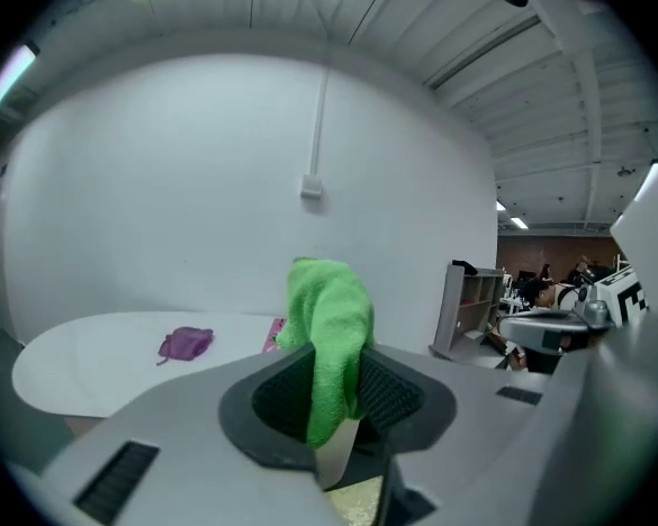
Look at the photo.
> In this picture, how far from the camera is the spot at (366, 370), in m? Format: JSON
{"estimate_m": 0.091}
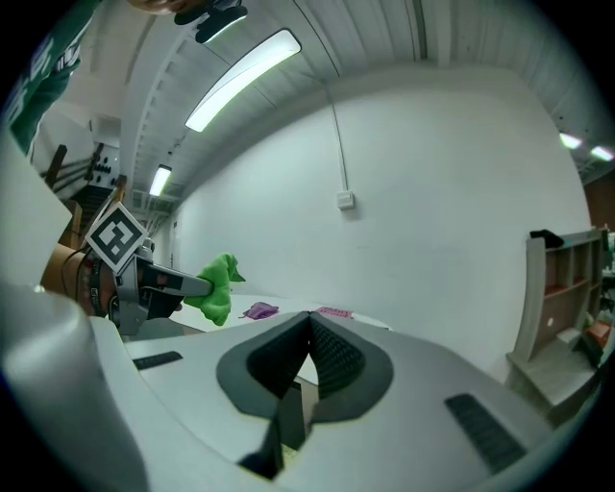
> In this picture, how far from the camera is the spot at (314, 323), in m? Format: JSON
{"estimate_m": 0.096}
